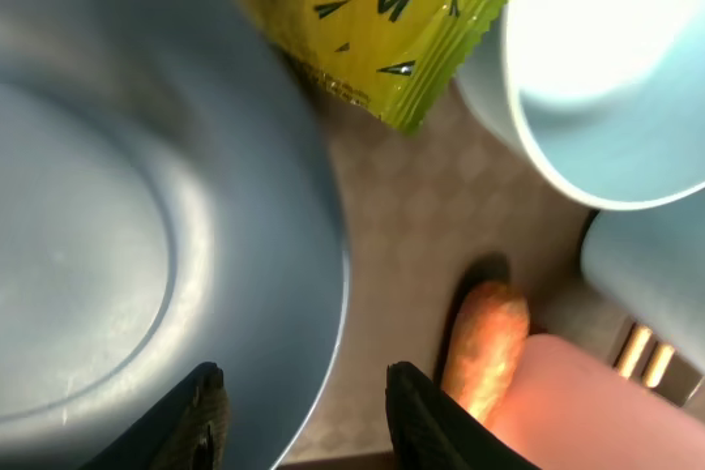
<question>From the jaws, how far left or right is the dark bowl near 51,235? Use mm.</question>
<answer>Left by 78 mm</answer>
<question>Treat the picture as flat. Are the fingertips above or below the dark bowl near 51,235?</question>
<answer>Below</answer>
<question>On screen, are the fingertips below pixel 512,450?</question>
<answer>No</answer>
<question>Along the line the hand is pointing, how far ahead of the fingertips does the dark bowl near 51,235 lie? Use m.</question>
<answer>0.05 m</answer>
